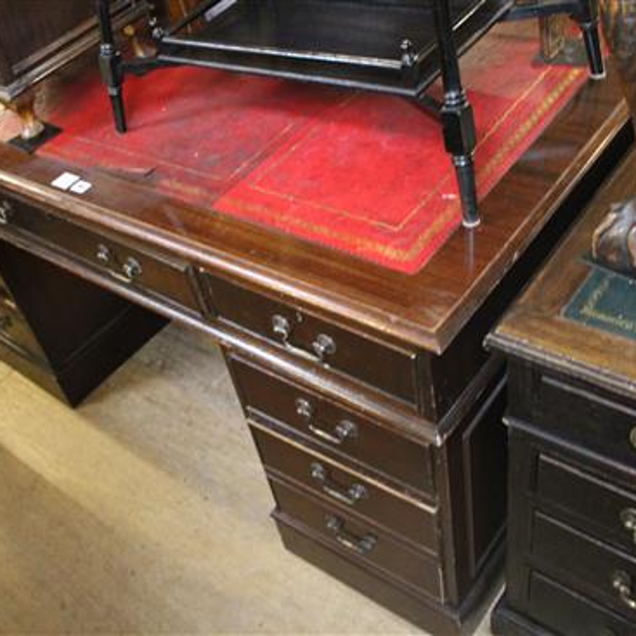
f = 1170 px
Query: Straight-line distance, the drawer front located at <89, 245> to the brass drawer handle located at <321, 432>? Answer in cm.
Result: About 58.7 centimeters apart.
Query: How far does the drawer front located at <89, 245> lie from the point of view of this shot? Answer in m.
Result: The depth is 2.304 meters.
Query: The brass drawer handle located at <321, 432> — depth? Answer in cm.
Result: It's 216.4 centimeters away.
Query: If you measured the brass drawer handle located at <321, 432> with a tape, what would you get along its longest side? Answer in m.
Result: Roughly 0.114 meters at its longest.
